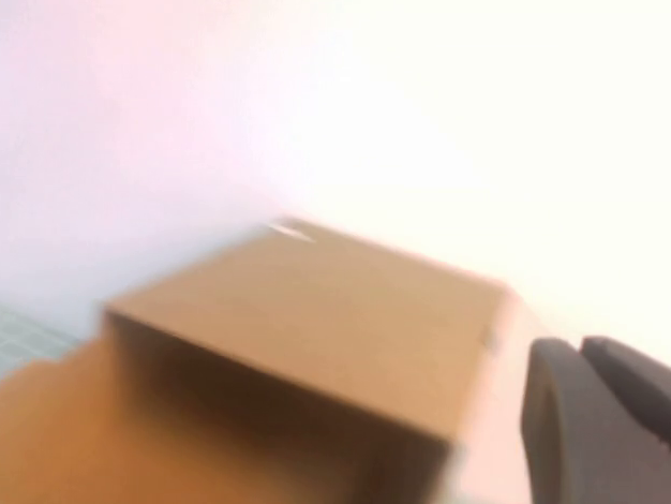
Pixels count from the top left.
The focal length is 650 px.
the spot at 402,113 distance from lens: 0.666 meters
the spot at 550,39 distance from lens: 0.610 meters
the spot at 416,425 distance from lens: 0.422 meters
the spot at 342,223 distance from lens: 0.722 meters
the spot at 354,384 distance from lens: 0.445 meters
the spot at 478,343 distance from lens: 0.550 meters
